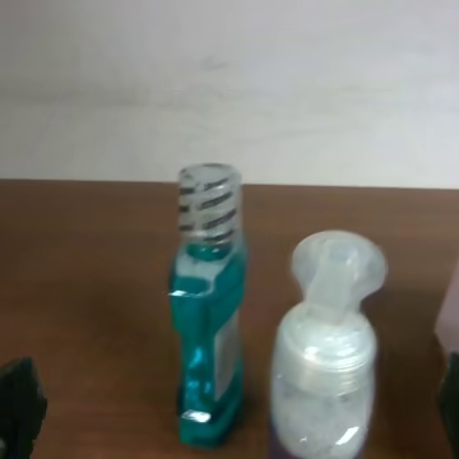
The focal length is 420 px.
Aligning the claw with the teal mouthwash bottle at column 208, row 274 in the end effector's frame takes 2 centimetres left and 4 centimetres down.
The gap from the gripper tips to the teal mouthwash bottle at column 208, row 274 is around 11 centimetres.
